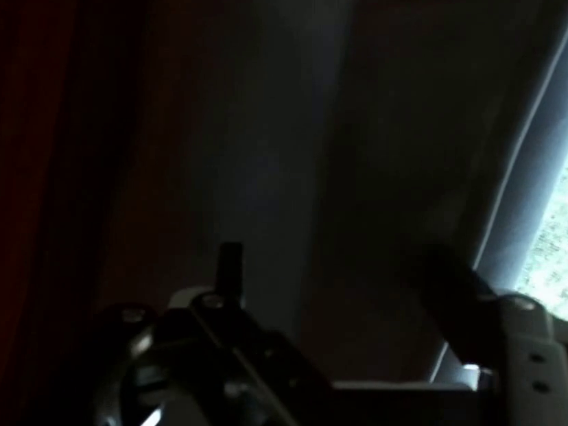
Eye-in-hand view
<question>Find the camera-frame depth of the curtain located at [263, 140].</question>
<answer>Maybe 17.3 cm.</answer>
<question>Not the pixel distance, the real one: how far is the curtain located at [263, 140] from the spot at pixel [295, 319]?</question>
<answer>Estimated: 6.8 cm.</answer>
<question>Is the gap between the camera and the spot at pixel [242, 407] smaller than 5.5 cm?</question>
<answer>nope</answer>
